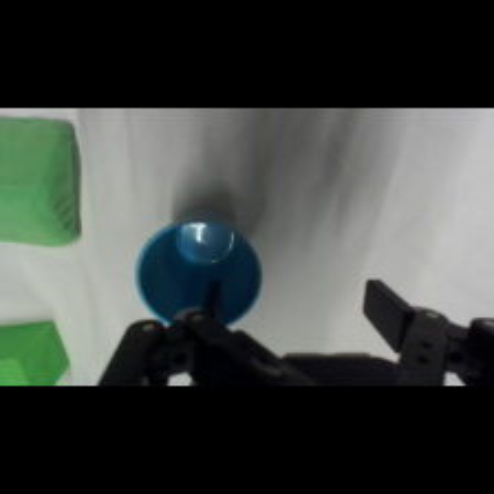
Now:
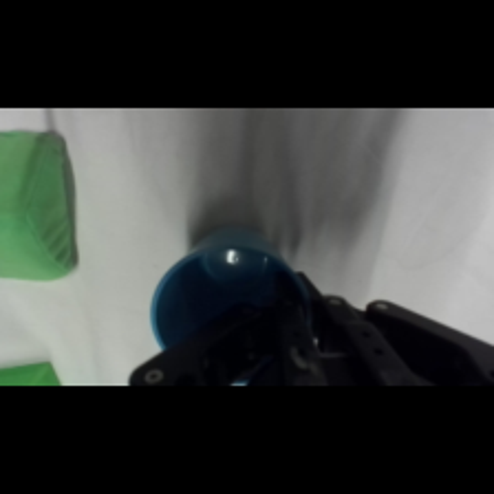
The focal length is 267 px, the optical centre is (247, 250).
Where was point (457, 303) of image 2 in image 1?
[404, 282]
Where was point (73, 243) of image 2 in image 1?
[78, 216]
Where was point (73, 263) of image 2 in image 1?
[77, 233]
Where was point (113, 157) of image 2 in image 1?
[114, 144]
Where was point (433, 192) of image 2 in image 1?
[383, 186]
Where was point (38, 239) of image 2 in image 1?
[50, 208]
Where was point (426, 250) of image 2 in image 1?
[378, 235]
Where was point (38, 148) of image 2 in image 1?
[52, 133]
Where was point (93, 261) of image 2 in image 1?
[94, 232]
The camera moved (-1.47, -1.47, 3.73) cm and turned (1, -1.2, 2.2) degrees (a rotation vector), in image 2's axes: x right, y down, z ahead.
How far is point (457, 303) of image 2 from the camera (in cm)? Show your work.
Same point in image 1: (404, 282)
Lens distortion: small
With the camera's turn undone = (404, 282) rotated by (-1, 1.2, -2.2) degrees = (413, 281)
Shift in x = 413 - 457 = -44 px
Pixels from centre = 413 - 247 = 166 px
Depth = (focal length · move right - pixels from centre · move ahead) / shift = (267 · (-1.47) - 166 · 3.73) / (-44) = (-392.49 - 619.18) / (-44) = -1011.67 / (-44) = 23.0 cm
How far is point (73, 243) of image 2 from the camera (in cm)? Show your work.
Same point in image 1: (78, 216)
Lens distortion: small
With the camera's turn undone = (78, 216) rotated by (-1, 1.2, -2.2) degrees = (85, 227)
Shift in y = 227 - 243 = -16 px
Pixels from centre = 227 - 250 = -23 px
Depth = (focal length · move down - pixels from centre · move ahead) / shift = (267 · (-1.47) - (-23) · 3.73) / (-16) = (-392.49 - (-85.79)) / (-16) = -306.7 / (-16) = 19.2 cm
